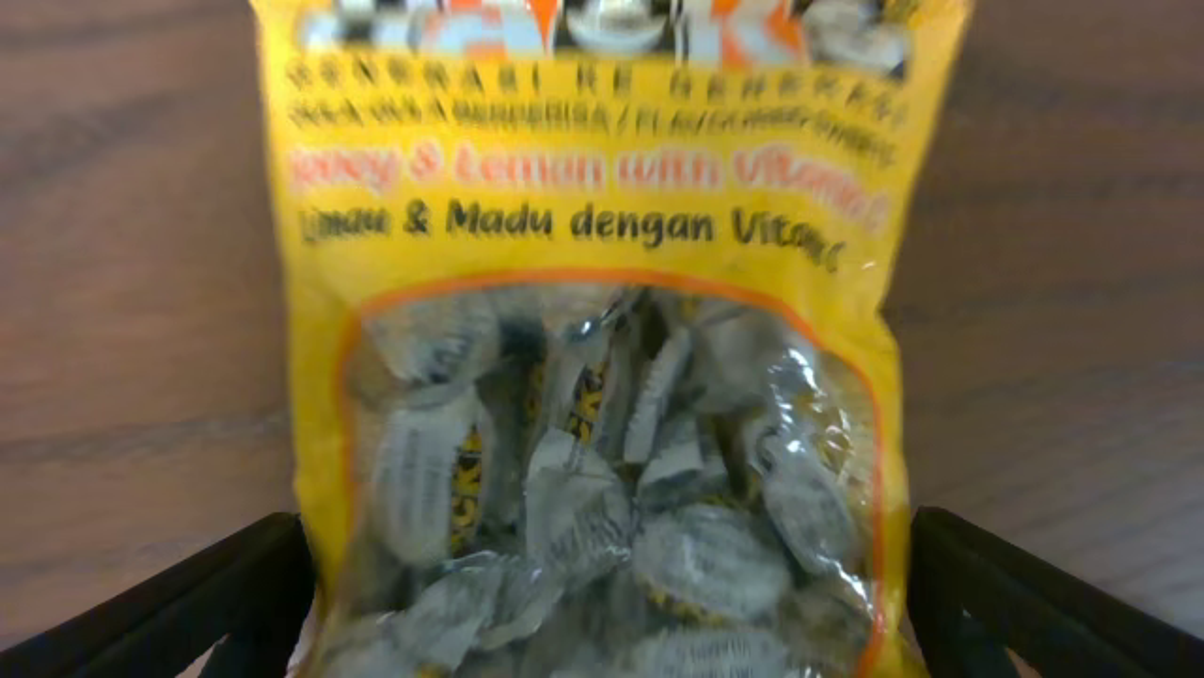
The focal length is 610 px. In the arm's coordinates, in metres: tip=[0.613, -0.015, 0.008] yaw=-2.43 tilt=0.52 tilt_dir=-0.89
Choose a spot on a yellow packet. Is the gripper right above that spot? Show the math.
Yellow packet: at (591, 179)
Going straight down, the gripper lands at: (595, 560)
Gap right in the image ≈ -0.002 m
Gap up in the image ≈ 0.054 m
Image right, in the arm's axes = (cos(yaw), sin(yaw)) = (cos(-2.43), sin(-2.43)) = (-0.757, -0.653)
Image up, in the arm's axes = (-sin(yaw), cos(yaw)) = (0.653, -0.757)
Move = gap right × image right + gap up × image up = -0.002 × (-0.757, -0.653) + 0.054 × (0.653, -0.757) = (0.037, -0.040) m
Target = tip + move = (0.613, -0.015) + (0.037, -0.040) = (0.650, -0.055) m
Distance to move = √(0.037² + (-0.040)²) = 0.054 m
Lined up (within 0.02 m)? 0.054 ≥ 0.02, so no
